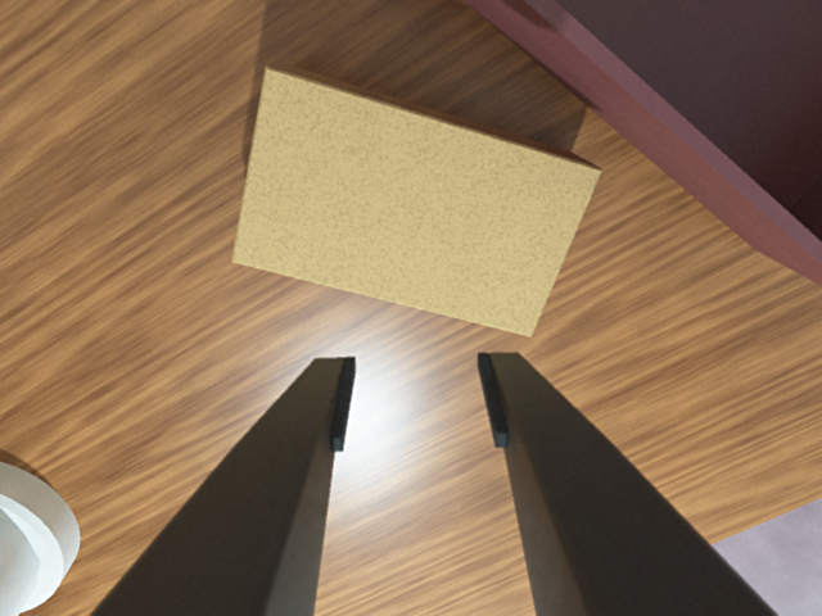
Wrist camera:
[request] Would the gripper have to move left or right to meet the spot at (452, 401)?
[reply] right
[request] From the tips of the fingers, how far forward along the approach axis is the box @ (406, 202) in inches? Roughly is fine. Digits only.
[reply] 3
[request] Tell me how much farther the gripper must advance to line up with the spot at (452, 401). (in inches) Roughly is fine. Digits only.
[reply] 5
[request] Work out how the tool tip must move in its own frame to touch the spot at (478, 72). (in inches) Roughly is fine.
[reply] right by 1, then up by 2, then forward by 5
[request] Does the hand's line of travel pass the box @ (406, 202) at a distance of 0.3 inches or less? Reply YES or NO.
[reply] NO
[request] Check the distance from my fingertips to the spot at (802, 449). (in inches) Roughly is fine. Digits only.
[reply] 10
